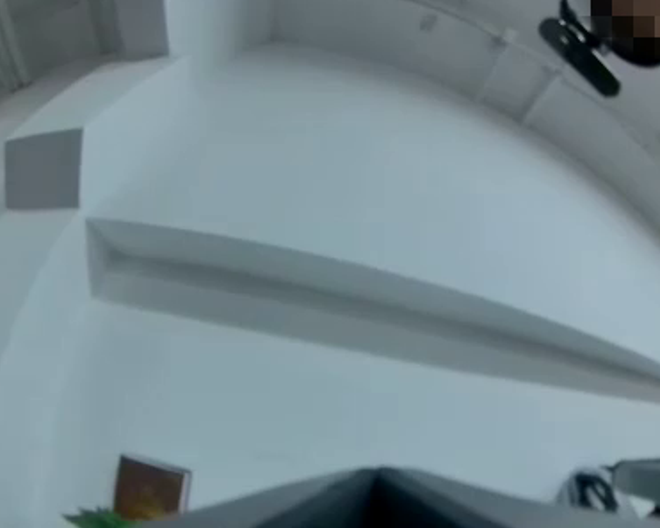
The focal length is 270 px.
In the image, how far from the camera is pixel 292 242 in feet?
1.98

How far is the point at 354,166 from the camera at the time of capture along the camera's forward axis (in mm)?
808

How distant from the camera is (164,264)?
710mm

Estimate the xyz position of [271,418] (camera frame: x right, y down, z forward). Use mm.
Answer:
(-139, 330, 521)

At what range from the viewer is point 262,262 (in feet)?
2.13

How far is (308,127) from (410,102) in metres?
0.63

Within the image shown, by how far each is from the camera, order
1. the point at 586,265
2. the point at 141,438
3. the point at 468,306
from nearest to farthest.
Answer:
the point at 141,438, the point at 468,306, the point at 586,265

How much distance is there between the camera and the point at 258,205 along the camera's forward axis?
657mm

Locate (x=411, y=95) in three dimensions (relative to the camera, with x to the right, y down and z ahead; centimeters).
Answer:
(38.3, -88.5, 129.6)

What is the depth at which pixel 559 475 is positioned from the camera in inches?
18.14

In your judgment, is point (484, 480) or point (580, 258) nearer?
point (484, 480)

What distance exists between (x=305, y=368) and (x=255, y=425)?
0.565 feet

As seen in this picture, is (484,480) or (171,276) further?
(171,276)

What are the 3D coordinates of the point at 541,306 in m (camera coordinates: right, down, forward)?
(0.596, 0.091, 0.616)

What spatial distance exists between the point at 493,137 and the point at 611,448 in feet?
5.00

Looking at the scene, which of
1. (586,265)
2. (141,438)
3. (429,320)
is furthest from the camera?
(586,265)

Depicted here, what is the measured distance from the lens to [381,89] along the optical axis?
1249 mm

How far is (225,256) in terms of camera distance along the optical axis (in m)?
0.66

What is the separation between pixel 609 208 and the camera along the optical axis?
49.09 inches

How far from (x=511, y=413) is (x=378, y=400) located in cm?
41.8

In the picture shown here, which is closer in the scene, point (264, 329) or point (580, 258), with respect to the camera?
point (264, 329)

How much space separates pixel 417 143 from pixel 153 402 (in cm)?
114.1

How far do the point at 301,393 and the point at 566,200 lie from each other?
58.59 inches
